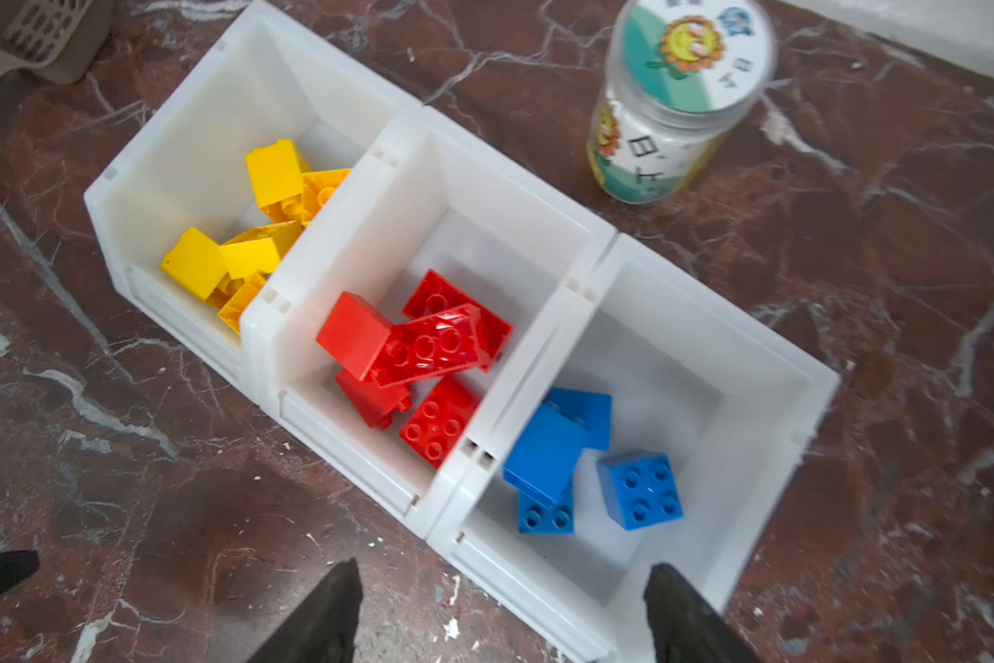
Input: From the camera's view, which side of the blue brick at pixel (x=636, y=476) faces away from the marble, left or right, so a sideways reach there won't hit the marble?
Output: left
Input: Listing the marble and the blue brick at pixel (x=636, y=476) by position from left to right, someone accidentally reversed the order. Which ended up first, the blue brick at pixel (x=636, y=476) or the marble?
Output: the marble
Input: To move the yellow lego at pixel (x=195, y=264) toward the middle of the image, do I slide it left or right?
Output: right
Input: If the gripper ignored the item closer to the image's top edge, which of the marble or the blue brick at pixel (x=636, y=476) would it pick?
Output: the blue brick
